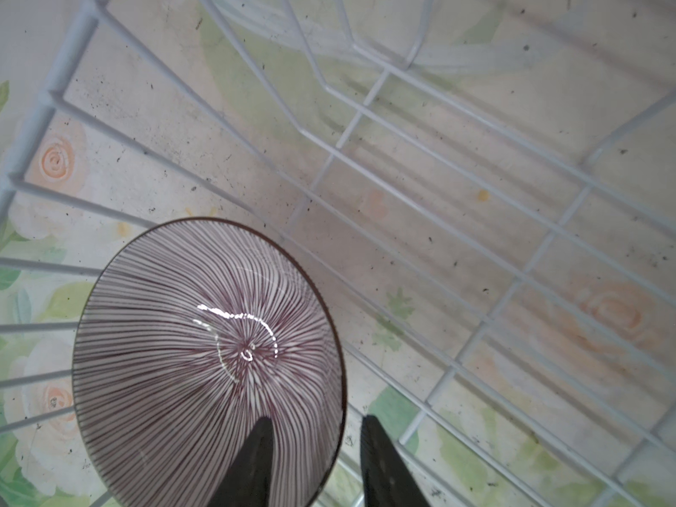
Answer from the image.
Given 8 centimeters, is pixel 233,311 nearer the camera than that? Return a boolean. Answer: False
